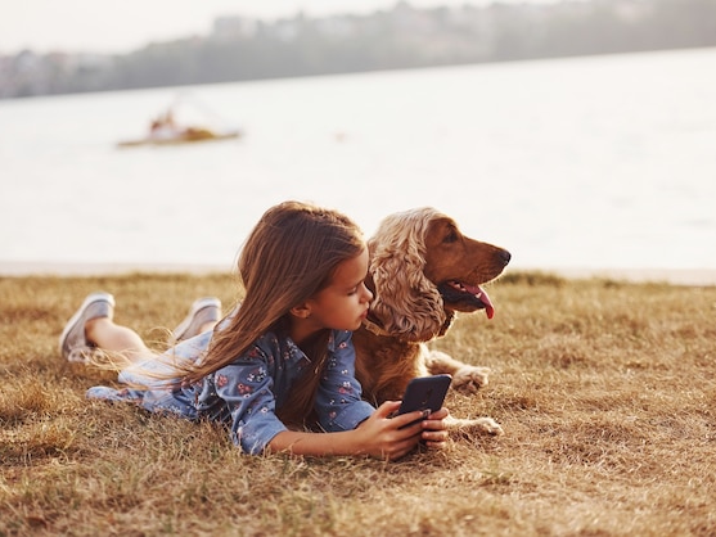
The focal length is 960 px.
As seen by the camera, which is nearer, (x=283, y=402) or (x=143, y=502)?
(x=143, y=502)

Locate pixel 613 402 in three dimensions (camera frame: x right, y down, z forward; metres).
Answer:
(1.33, 0.70, 5.01)

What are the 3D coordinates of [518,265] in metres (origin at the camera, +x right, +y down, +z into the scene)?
(1.90, -0.04, 11.40)

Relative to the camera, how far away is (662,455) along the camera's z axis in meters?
4.23

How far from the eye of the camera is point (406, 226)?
4840 mm

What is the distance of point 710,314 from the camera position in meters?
6.80

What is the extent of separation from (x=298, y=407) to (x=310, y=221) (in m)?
0.94

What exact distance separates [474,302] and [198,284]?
4.83m

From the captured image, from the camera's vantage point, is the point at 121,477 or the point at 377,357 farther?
the point at 377,357

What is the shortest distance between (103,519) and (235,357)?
84cm

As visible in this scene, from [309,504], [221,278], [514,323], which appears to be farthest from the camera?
[221,278]

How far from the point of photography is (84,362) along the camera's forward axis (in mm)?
5938

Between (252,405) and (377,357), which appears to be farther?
(377,357)

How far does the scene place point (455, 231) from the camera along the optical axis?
16.1 feet

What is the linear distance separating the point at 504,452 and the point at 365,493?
884 millimetres

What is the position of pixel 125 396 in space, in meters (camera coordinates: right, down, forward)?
(-1.23, 0.67, 5.08)

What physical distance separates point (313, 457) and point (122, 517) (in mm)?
872

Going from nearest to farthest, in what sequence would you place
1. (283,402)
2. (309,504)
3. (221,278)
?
1. (309,504)
2. (283,402)
3. (221,278)

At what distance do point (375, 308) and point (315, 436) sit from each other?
86 centimetres

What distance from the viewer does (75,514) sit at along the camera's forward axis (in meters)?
3.55

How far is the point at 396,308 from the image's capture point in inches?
183

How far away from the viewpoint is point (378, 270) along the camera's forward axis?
4.72m

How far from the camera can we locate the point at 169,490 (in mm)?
3727
